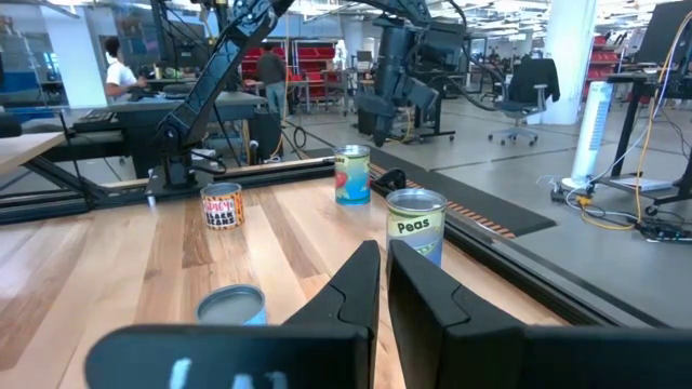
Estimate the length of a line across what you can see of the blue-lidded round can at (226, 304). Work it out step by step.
True size: about 6.5 cm
Edge pixels: (198, 304), (264, 304)
Size in pixels = 264 - 198 = 66 px
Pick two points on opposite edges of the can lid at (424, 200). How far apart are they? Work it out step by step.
True size: about 6.8 cm
Edge pixels: (386, 200), (446, 200)
Size in pixels = 446 - 386 = 60 px
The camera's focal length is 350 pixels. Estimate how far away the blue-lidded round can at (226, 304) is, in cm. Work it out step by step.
Depth = focal length * true size / size in pixels = 350 * 6.5 / 66 = 34.5 cm
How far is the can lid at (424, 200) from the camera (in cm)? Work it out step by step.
Depth = focal length * true size / size in pixels = 350 * 6.8 / 60 = 39.7 cm
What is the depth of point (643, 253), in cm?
203.7
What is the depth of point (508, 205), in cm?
271.4
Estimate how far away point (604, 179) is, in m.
2.910
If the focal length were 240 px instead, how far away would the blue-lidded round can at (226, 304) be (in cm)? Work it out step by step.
Depth = focal length * true size / size in pixels = 240 * 6.5 / 66 = 23.6 cm
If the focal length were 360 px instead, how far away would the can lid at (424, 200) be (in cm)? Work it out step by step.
Depth = focal length * true size / size in pixels = 360 * 6.8 / 60 = 40.8 cm
